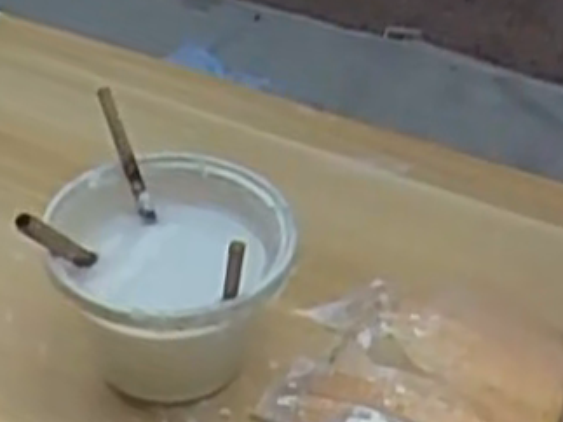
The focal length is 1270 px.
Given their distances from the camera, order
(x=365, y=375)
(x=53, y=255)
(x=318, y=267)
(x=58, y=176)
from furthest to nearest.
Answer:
(x=58, y=176)
(x=318, y=267)
(x=365, y=375)
(x=53, y=255)

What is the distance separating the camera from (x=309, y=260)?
66.2 centimetres

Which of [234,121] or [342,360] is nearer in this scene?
[342,360]

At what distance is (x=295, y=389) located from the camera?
0.59 metres

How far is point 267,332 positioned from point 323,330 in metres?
0.03

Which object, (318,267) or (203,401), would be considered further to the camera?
(318,267)

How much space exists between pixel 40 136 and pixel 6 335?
0.17 meters

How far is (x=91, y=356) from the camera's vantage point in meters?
0.60

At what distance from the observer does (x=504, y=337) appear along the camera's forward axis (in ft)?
2.05

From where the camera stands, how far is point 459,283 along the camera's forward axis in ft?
2.15

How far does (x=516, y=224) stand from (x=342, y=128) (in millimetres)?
119

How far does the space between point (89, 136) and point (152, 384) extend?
0.22 meters

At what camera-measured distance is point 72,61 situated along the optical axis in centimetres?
77.9

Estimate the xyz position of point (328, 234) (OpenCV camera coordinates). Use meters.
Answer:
(0.025, 0.013, 0.683)

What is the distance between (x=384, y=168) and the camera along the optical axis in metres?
0.73

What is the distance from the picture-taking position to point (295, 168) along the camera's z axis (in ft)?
2.37

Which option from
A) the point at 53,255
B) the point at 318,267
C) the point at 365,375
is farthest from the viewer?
the point at 318,267

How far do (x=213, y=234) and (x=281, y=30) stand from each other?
1.44 metres

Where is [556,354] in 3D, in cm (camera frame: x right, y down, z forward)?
(13.4, 7.0, 62.0)

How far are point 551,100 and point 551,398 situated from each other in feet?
4.90

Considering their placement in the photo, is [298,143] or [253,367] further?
[298,143]

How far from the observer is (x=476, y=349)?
615 mm

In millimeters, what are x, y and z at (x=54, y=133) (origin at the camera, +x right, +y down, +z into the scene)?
(-134, -46, 747)
